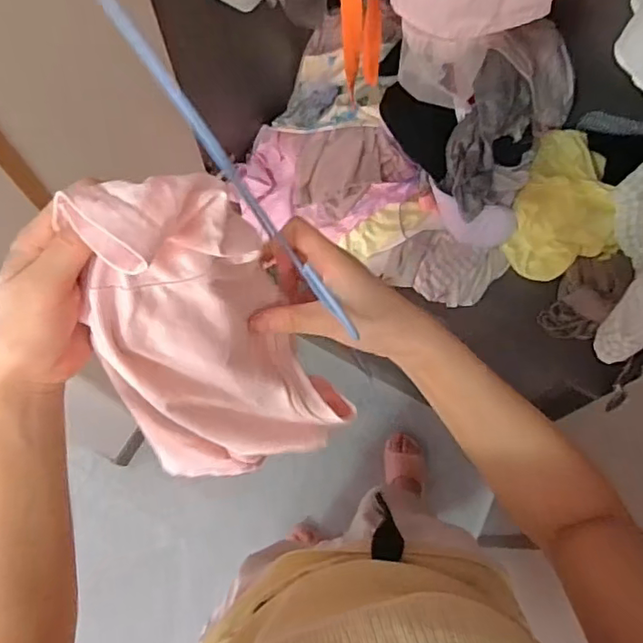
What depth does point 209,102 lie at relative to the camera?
3.545 ft

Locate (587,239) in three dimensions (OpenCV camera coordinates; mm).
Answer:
(475, -147, 993)

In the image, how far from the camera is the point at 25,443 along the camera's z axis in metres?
0.340

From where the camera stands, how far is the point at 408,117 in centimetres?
97.8

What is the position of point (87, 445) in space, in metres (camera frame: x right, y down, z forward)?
(-0.594, 0.315, 1.411)

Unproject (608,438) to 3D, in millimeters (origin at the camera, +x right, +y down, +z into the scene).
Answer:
(451, 184, 875)

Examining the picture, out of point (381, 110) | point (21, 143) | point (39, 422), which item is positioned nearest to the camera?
point (39, 422)

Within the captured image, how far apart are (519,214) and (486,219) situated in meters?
0.064

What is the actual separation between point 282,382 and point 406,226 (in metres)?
0.663

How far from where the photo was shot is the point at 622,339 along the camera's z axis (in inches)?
33.77

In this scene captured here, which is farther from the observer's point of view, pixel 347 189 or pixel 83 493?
pixel 83 493

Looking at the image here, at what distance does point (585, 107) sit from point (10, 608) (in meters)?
1.281

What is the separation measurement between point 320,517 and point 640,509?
0.871 meters

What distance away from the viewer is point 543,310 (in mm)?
1026

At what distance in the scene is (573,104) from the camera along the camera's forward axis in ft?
3.881

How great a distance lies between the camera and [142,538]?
4.571 feet

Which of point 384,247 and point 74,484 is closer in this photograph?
point 384,247

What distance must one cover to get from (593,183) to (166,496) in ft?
3.926

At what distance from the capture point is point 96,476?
1412mm

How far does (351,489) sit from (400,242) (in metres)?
0.757

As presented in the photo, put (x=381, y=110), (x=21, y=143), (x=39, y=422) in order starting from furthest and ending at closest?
(x=381, y=110) > (x=21, y=143) > (x=39, y=422)

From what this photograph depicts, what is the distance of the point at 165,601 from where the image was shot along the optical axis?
4.458 feet

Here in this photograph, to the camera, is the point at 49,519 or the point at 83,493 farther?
the point at 83,493
